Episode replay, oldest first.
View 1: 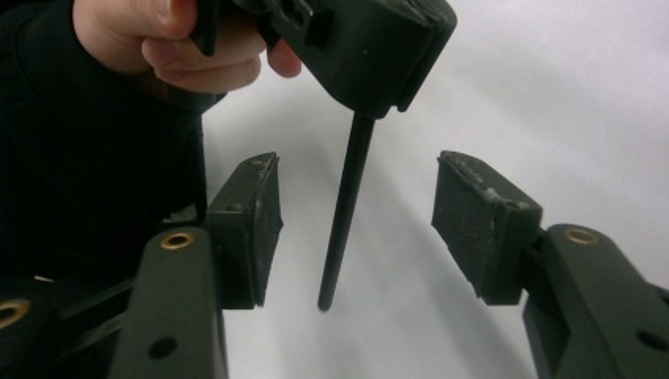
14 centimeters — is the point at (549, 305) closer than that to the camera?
yes
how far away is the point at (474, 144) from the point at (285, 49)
11.1 centimeters or so.
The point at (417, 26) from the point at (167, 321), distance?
6.4 centimeters or so.
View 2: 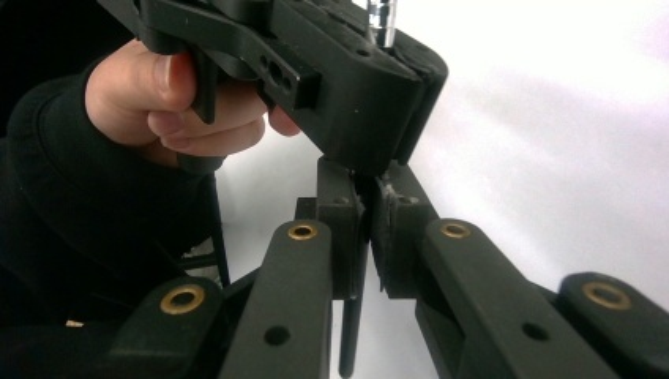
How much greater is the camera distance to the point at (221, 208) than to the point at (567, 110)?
The point at (221, 208) is farther by 17.3 centimeters.
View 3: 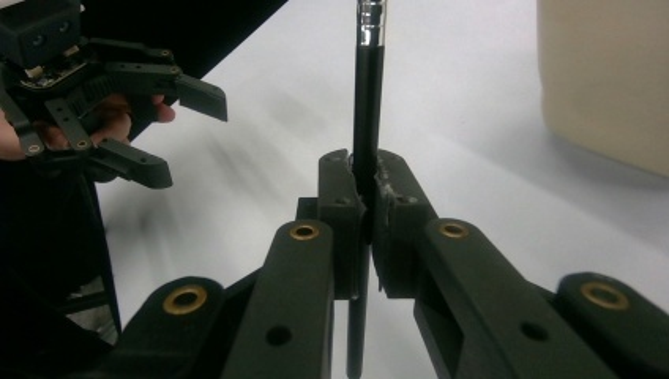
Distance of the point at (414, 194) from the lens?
Roughly 8.4 centimeters.
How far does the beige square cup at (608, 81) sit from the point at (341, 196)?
About 12.5 centimeters, straight-line.
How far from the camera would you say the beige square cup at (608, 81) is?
Roughly 13.4 centimeters.
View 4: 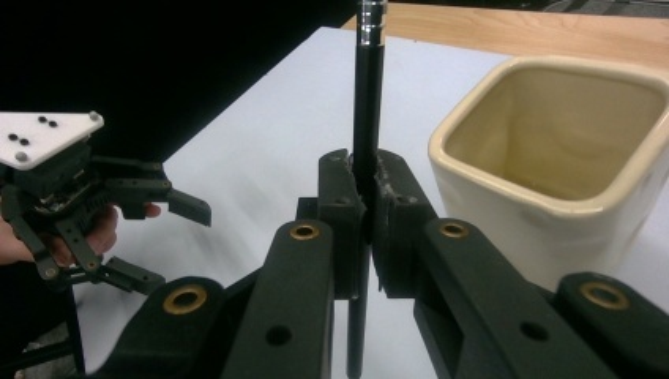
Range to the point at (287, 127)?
It's about 42.4 centimeters away.
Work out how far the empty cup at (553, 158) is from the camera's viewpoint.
That's 20.7 centimeters.
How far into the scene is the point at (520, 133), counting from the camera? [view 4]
That's 20.5 centimeters.
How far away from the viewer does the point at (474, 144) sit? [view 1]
The camera is 18.3 centimeters from the point at (474, 144).
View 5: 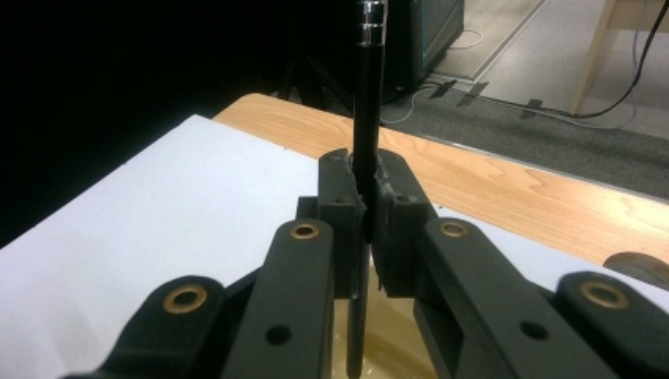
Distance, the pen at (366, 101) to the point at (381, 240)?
approx 3.7 centimeters
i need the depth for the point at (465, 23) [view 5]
It's about 216.1 centimeters away.
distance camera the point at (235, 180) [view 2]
It's 35.5 centimeters away.
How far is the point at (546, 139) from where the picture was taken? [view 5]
Depth: 132.8 centimeters.
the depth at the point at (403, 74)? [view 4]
Roughly 39.2 centimeters from the viewpoint.
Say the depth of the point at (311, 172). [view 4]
The depth is 35.5 centimeters.
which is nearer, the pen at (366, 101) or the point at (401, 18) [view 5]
The pen at (366, 101) sits closer.
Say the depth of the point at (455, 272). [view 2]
About 6.2 centimeters from the camera.
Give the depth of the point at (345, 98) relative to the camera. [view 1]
Depth: 7.1 centimeters.
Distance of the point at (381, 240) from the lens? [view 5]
About 8.8 centimeters from the camera.
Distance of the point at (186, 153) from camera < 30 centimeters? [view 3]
no
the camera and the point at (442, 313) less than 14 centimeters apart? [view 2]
yes
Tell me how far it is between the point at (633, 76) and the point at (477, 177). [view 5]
approx 165.9 centimeters
